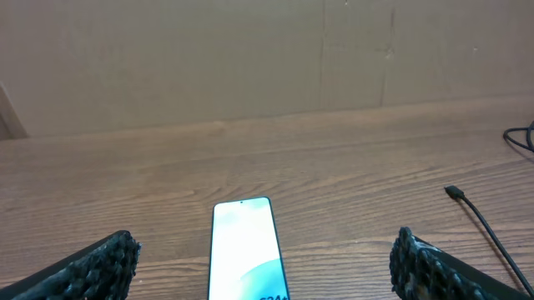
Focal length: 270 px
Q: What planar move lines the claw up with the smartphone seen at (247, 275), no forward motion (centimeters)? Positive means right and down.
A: (-1.9, 15.5)
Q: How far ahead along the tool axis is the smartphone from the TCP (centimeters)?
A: 11.4
